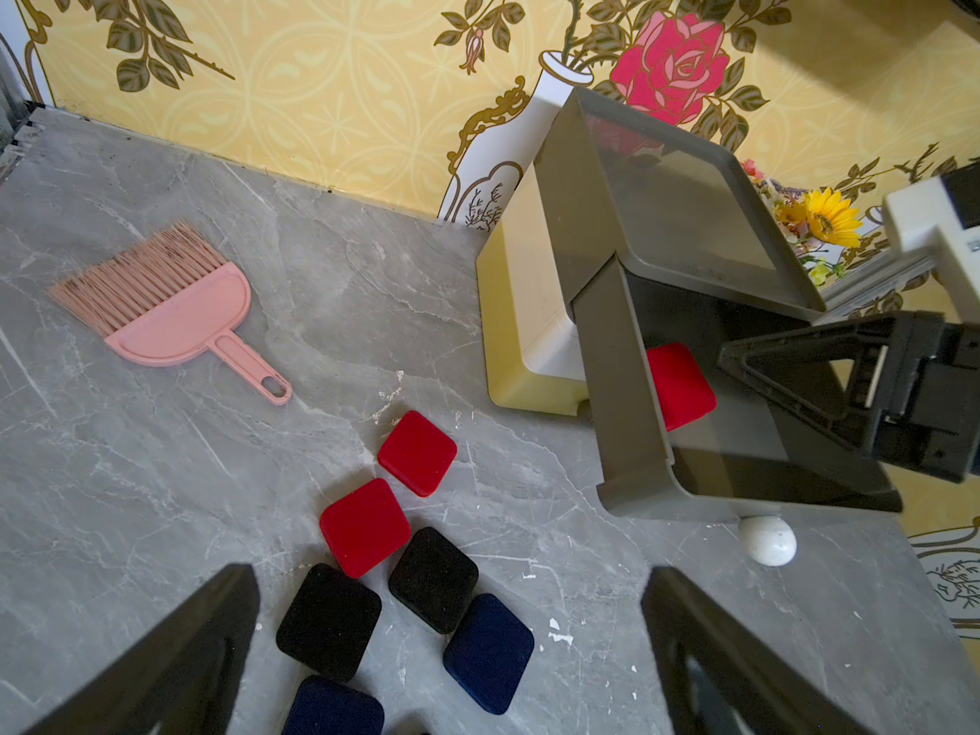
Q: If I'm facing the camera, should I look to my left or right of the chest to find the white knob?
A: left
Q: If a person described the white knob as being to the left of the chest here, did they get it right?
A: no
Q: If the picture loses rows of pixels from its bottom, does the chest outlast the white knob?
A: yes
